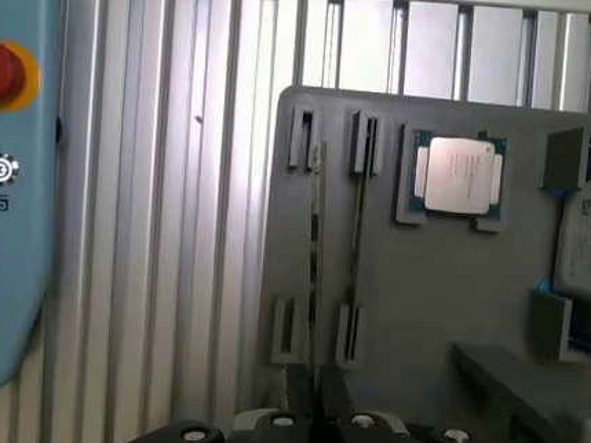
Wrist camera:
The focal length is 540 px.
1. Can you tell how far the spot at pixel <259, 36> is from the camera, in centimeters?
32.9 centimeters, roughly.
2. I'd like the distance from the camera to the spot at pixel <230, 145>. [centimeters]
Roughly 32.9 centimeters from the viewpoint.
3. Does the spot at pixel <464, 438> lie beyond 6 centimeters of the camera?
Yep
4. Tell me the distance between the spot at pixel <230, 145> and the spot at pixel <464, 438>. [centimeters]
Straight line: 25.2 centimeters.
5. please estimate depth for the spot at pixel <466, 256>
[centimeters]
32.8 centimeters or so.
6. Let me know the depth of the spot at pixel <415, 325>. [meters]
Roughly 0.328 meters from the viewpoint.
